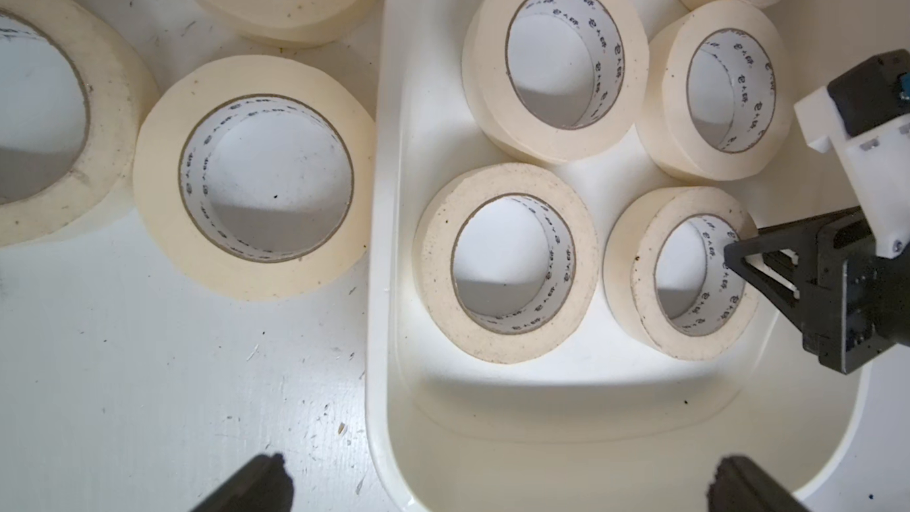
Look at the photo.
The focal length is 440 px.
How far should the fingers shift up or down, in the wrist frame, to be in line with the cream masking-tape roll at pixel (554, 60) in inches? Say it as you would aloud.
Up by two inches.

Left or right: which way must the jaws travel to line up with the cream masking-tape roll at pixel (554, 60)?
Right.

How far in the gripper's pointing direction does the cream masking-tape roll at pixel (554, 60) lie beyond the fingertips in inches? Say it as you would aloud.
Ten inches.

